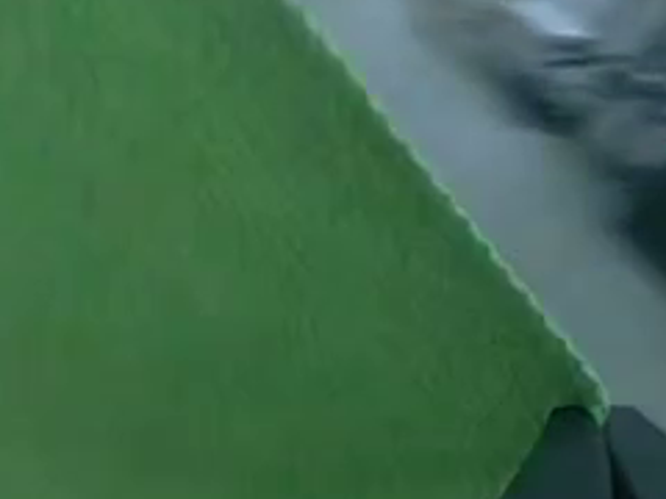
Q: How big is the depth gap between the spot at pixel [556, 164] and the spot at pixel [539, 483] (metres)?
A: 2.88 m
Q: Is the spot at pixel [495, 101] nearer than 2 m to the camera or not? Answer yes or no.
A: no
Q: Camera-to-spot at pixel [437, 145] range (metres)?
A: 2.70 m
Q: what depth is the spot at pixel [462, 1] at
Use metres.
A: 3.44 m
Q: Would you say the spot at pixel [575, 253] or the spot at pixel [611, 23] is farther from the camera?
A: the spot at pixel [611, 23]
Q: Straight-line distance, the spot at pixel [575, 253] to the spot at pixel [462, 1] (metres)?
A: 1.27 m
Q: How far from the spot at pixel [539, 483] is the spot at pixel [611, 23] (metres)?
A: 3.49 m
